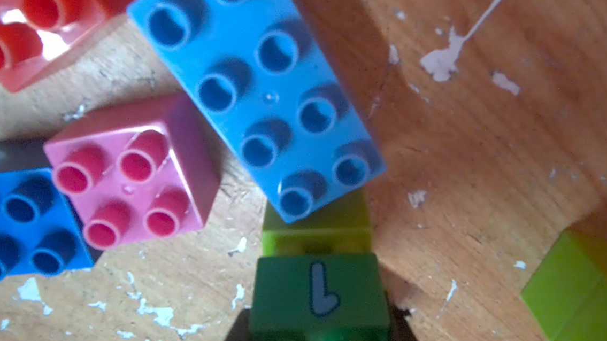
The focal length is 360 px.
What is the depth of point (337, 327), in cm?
7.9
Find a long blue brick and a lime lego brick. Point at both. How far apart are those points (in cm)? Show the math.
Long blue brick: pixel (219, 18), depth ~ 7.8 cm
Lime lego brick: pixel (336, 230), depth ~ 9.9 cm
Difference across the image ~ 5.5 cm
Depth difference = 9.9 - 7.8 = 2.1 cm
Total distance = sqrt(difference across the image**2 + depth difference**2) = sqrt(5.5**2 + 2.1**2) = 5.9 cm
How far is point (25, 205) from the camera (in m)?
0.094
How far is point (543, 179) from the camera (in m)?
0.118
